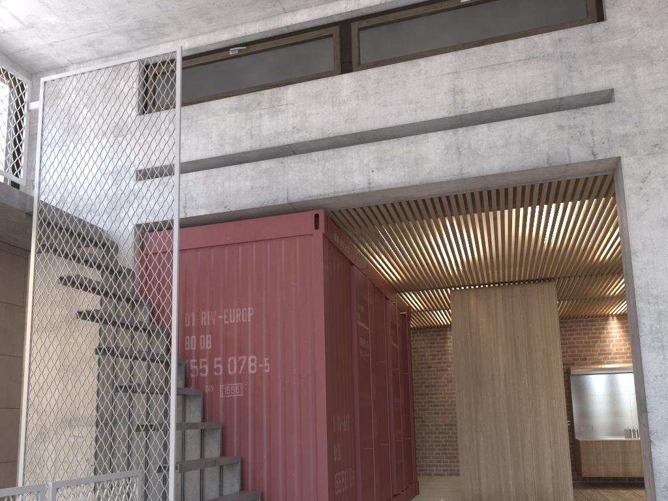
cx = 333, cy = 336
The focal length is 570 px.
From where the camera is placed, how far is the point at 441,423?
12189 millimetres

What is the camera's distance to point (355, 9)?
519cm

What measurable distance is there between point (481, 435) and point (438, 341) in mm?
4518

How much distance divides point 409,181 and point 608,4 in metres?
2.05

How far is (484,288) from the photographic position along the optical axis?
330 inches

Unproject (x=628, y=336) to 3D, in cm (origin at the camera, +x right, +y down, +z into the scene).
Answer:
(585, 0, 1136)

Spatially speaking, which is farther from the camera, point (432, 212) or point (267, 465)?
point (432, 212)

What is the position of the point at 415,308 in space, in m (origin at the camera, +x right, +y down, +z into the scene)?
(1.47, -0.50, 10.38)

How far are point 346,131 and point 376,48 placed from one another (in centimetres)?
86

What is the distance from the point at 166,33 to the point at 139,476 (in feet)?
14.1

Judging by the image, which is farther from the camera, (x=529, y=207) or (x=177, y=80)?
(x=529, y=207)

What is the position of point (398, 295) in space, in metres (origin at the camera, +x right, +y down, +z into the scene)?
(1.04, -0.67, 9.21)

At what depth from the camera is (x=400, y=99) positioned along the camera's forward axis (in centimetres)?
494

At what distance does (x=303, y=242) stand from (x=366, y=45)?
1.90 m

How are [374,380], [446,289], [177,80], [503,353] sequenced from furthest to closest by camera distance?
[446,289] → [503,353] → [374,380] → [177,80]

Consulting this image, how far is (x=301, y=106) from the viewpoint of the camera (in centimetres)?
522

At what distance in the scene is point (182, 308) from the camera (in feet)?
17.8

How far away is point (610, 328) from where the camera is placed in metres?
11.5

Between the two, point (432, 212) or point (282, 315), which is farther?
point (432, 212)

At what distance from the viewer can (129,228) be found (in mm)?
5588

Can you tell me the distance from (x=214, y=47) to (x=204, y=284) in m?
2.38

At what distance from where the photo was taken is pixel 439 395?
40.3 ft

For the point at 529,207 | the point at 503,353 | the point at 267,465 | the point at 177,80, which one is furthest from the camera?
the point at 503,353
